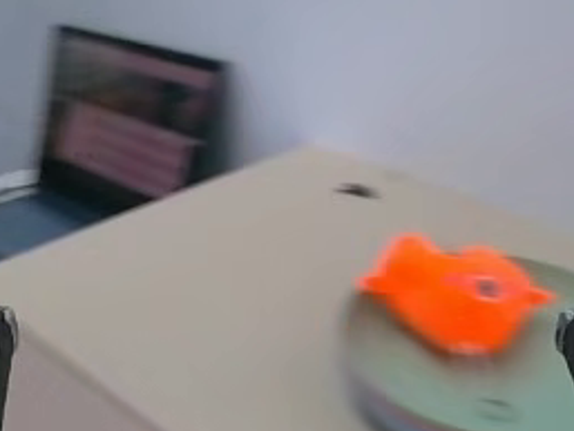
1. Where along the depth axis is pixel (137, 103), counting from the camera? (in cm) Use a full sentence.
The camera is separated from pixel (137, 103) by 106.0 centimetres.
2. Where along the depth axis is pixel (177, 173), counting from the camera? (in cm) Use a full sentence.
The distance from the camera to pixel (177, 173) is 100.1 centimetres.
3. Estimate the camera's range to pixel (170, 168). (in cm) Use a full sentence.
Pixel (170, 168) has a depth from the camera of 101.1 centimetres.
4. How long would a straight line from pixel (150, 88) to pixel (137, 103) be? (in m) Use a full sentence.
The distance from pixel (150, 88) to pixel (137, 103) is 0.032 metres.
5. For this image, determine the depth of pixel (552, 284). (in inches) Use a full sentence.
The range from the camera to pixel (552, 284) is 23.0 inches.
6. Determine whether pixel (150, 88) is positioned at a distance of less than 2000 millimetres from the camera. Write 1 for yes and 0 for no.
1
